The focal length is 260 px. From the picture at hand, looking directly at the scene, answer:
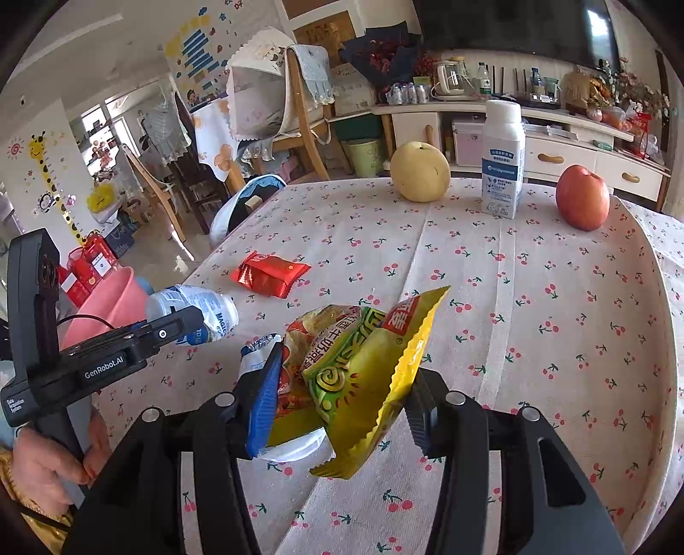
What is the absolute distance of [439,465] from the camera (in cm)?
11.8

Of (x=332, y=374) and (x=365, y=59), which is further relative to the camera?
(x=365, y=59)

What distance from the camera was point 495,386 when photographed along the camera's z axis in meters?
0.14

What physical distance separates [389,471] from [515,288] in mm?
175

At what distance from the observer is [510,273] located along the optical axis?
0.21 meters

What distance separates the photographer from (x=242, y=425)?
0.07m

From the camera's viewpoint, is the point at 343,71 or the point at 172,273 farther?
the point at 172,273

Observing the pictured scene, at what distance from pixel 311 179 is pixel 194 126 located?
3.053ft

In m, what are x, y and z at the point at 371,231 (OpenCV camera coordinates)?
(0.032, -0.060, 0.303)

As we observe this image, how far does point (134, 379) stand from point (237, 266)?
0.20 m

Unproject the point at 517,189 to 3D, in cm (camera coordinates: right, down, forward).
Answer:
(19.2, -10.4, 23.2)

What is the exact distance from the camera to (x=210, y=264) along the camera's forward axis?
350mm

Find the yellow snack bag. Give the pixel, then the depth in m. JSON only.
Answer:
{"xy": [363, 372], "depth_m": 0.083}

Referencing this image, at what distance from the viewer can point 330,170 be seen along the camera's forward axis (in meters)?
1.68

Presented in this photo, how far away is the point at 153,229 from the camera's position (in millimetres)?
2399

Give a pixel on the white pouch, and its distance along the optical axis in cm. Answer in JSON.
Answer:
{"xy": [256, 354], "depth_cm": 18.4}

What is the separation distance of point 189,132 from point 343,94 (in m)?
0.90

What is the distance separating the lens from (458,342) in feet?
0.57

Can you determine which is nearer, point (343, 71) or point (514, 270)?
point (514, 270)
